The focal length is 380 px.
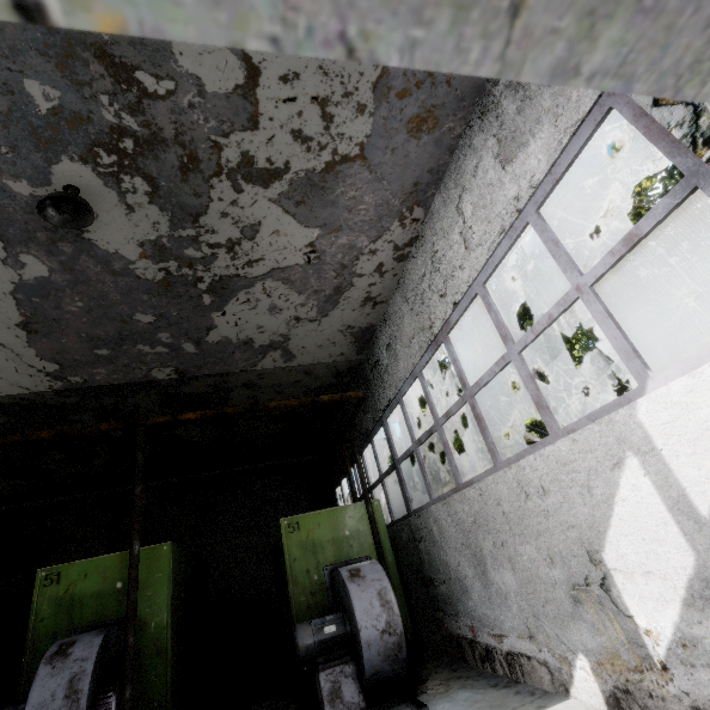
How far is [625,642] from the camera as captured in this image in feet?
13.0

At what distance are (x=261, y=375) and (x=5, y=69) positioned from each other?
7.64 m

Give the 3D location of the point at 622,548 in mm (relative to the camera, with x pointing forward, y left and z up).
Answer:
(3896, -2631, -1898)

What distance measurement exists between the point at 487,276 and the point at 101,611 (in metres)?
7.94

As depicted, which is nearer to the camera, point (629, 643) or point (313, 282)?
point (629, 643)

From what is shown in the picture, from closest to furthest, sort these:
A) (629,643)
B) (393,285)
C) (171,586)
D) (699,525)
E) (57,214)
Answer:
(699,525)
(629,643)
(57,214)
(171,586)
(393,285)

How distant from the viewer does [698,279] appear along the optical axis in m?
8.25

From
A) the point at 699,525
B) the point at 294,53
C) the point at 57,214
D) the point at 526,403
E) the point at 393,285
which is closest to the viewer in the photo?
the point at 294,53

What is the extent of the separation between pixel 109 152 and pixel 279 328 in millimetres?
4706

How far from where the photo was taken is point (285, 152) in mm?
5188

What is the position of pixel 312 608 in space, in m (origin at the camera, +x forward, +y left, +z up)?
(6.74, 0.75, -4.41)

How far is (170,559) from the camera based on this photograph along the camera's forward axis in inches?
262

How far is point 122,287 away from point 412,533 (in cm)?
786

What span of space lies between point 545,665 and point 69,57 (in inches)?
354

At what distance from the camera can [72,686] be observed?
15.1 ft

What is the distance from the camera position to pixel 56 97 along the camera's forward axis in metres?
4.03

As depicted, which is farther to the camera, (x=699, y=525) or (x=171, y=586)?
(x=171, y=586)

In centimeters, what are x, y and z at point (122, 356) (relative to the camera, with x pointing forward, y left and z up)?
(826, 511, -3)

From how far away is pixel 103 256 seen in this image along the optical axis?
593 centimetres

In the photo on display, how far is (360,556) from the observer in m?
7.33

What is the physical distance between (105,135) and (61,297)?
3.28 meters

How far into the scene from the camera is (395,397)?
9166 mm

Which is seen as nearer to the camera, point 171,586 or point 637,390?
point 637,390
